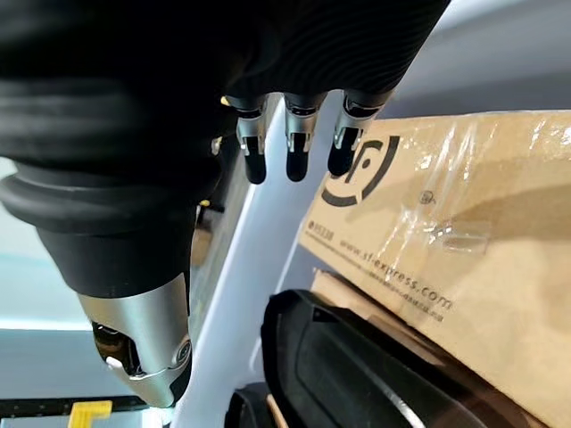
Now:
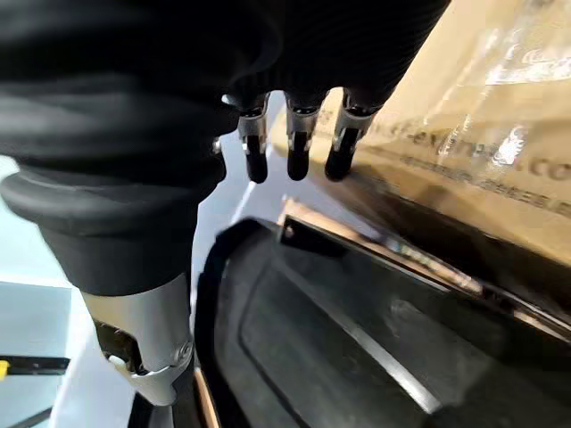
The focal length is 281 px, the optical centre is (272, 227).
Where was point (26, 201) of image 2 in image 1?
on the gripper
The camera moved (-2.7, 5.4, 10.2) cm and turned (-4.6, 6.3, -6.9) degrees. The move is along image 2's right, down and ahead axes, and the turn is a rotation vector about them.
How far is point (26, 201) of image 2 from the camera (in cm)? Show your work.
Match in image 1: it moves with the camera, so can't triangulate
Depth by eye ≈ 5.0 cm
